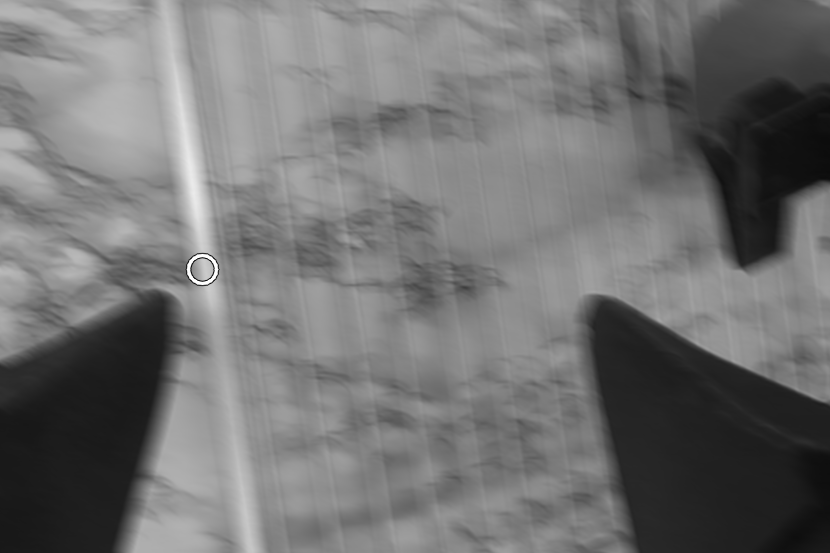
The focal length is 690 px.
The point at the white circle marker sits 11.2 cm from the gripper's fingertips.
